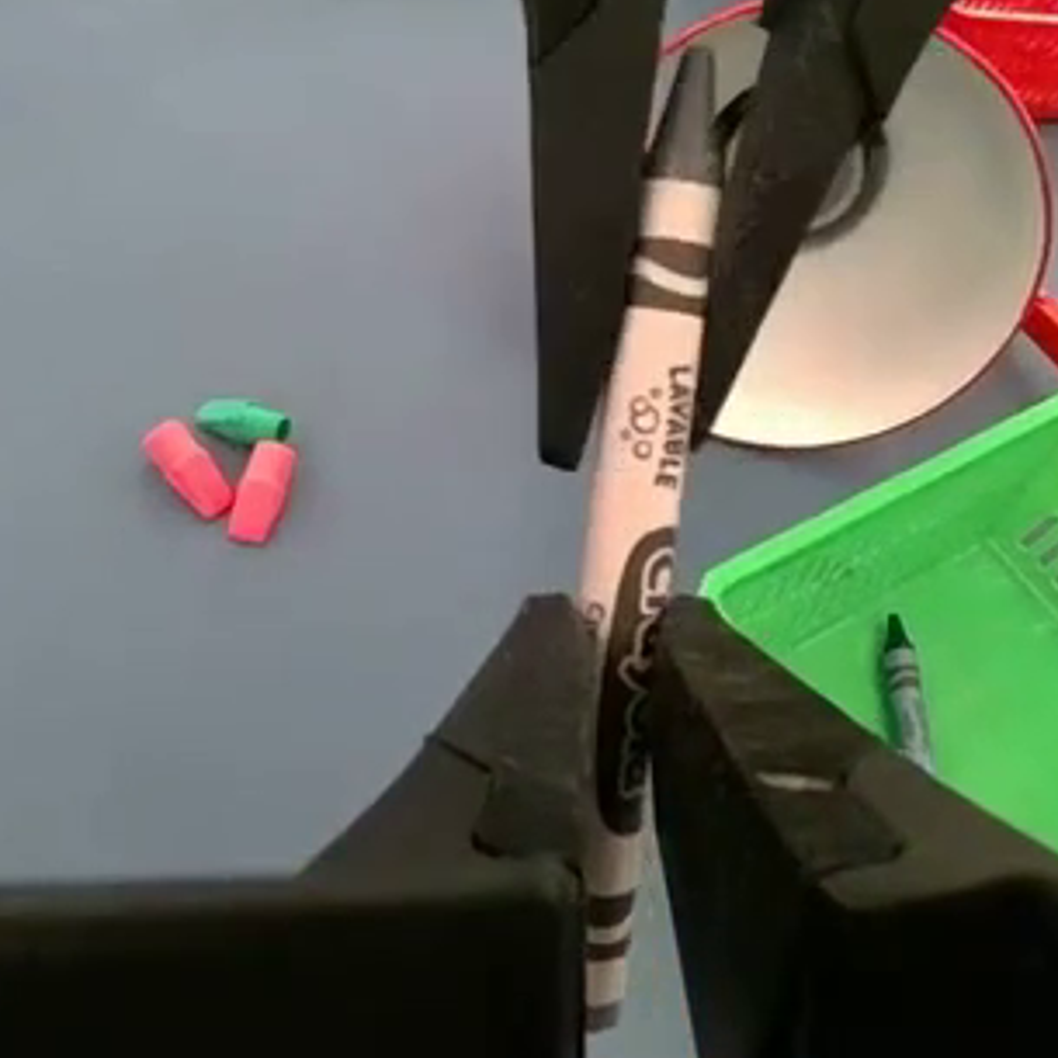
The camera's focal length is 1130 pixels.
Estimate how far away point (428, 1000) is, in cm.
3.6
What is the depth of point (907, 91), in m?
0.300
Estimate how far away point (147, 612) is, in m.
0.258
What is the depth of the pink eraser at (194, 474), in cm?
27.5
